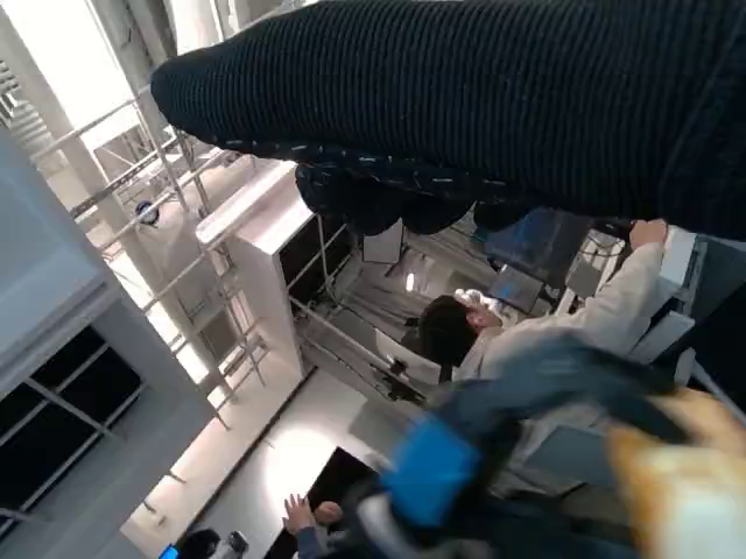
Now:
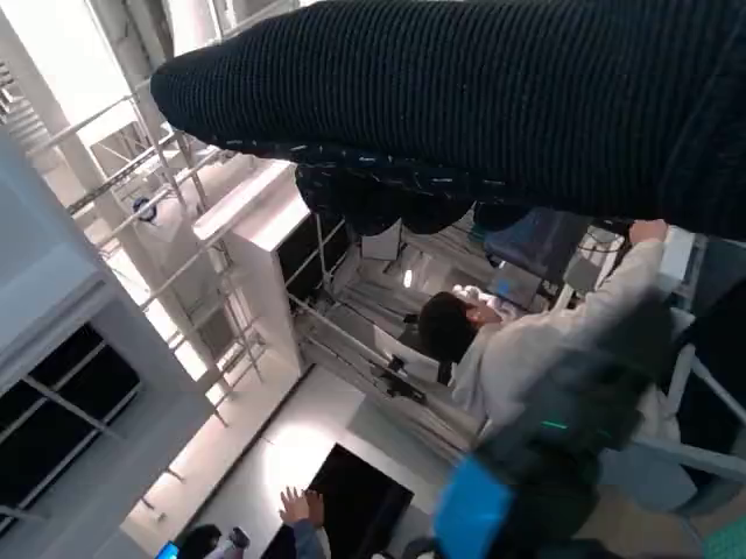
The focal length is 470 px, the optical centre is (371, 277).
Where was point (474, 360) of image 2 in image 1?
[475, 363]
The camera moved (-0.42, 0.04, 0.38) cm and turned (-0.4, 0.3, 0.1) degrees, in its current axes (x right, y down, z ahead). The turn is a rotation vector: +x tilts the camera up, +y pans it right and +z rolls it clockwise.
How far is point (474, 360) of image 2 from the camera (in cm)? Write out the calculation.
Same point in image 1: (475, 363)
Lens distortion: small
Without the rotation = (475, 363) rotated by (0.4, -0.3, -0.1) degrees = (472, 359)
Shift in x = 472 − 474 = -2 px, too small to triangulate
Estimated depth ≈ 123.5 cm
